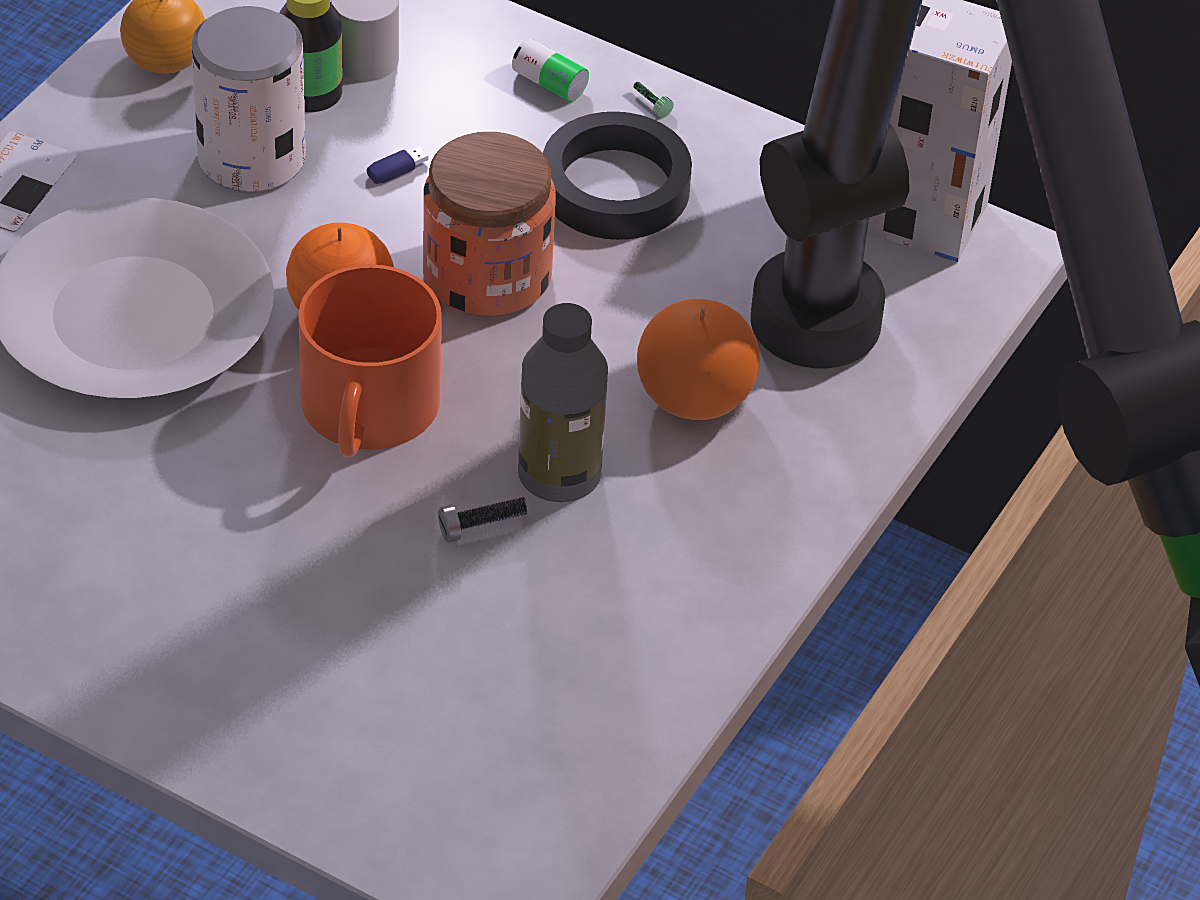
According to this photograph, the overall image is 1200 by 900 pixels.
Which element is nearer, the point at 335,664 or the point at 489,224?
the point at 335,664

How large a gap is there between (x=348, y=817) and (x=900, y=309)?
0.556 metres

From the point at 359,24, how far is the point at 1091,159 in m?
0.780

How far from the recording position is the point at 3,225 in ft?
7.867

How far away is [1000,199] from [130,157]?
779 mm

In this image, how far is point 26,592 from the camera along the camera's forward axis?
218.4 centimetres

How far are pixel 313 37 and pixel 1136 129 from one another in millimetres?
691

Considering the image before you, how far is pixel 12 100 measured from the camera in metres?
3.533

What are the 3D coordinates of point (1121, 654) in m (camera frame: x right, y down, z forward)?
(0.352, 0.138, 2.400)

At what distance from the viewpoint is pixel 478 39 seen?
2.548 meters

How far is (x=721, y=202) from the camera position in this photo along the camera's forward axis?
8.021ft

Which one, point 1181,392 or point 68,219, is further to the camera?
point 68,219

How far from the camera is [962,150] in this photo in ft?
7.684

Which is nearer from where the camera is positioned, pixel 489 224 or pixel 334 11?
pixel 489 224

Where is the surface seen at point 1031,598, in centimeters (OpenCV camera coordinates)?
(24.9, 8.6, 205.2)

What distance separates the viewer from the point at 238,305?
7.684ft

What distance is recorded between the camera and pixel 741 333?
2269 mm
